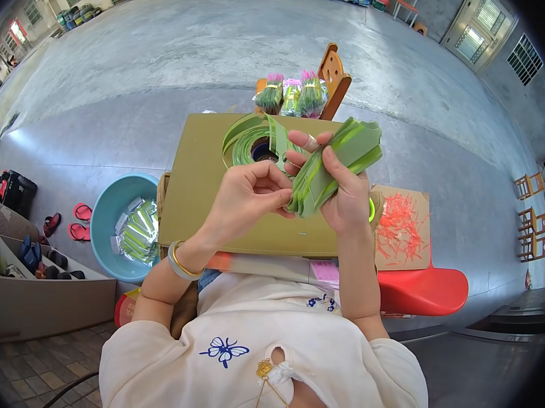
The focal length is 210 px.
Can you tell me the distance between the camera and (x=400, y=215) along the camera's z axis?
637mm

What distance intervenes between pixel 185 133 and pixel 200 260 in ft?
1.167

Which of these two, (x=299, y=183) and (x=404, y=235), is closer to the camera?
(x=299, y=183)

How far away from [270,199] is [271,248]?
0.684ft

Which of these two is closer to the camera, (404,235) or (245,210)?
(245,210)

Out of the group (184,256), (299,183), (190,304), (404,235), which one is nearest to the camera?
(299,183)

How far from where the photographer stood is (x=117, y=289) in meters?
0.766

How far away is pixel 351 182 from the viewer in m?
0.215

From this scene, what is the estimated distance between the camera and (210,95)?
1132 millimetres

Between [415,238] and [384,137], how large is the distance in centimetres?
75.3

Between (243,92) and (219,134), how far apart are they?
85.0cm

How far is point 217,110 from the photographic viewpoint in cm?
108.4

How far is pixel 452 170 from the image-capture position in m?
1.100

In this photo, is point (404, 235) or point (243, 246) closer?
point (243, 246)

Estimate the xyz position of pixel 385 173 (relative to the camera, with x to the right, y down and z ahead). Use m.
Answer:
(0.634, -0.169, 1.042)

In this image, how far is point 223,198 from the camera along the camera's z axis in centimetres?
21.5

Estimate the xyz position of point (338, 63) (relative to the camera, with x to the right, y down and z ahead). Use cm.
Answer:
(24.1, -48.7, 58.4)

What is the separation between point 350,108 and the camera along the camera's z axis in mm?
1168

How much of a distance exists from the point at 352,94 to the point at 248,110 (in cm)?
75.5

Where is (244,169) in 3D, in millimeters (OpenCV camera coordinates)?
(-30, -36, 217)

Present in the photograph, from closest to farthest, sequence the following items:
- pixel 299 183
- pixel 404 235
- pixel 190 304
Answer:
pixel 299 183 < pixel 190 304 < pixel 404 235

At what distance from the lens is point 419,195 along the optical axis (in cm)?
65.2

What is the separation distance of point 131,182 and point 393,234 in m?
0.947
